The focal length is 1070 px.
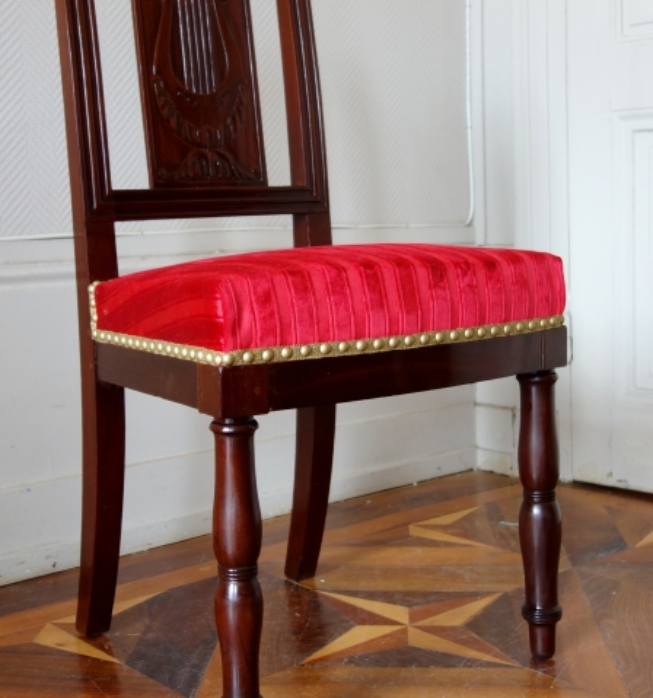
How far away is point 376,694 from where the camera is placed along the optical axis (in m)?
1.24

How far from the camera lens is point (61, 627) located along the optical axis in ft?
4.86

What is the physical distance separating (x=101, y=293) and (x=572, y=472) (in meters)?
1.24

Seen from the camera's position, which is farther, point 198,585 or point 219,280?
point 198,585

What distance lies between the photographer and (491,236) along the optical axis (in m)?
2.30

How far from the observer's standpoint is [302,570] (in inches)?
64.4

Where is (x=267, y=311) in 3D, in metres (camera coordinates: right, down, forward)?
(-0.06, -0.04, 1.03)

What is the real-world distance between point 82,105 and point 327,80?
33.2 inches

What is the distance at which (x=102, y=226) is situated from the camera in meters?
1.31

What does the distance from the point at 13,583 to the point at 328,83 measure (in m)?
1.07

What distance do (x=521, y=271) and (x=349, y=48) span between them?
1002 mm

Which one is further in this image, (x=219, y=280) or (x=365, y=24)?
(x=365, y=24)

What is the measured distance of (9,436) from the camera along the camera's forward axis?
65.8 inches

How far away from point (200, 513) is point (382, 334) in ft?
2.88

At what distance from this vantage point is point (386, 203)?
2.17 m

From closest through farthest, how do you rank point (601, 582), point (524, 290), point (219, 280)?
point (219, 280), point (524, 290), point (601, 582)

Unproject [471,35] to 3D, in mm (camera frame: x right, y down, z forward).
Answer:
(311, -672, 2291)

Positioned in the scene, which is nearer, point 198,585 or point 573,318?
point 198,585

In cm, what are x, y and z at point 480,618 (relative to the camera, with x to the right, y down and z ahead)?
(21, 36, 146)

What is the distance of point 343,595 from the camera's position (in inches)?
61.8

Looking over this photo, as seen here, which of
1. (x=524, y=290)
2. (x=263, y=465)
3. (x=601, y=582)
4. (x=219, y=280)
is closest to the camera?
(x=219, y=280)

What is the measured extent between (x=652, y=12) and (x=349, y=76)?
58 centimetres

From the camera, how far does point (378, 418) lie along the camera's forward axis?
216 centimetres
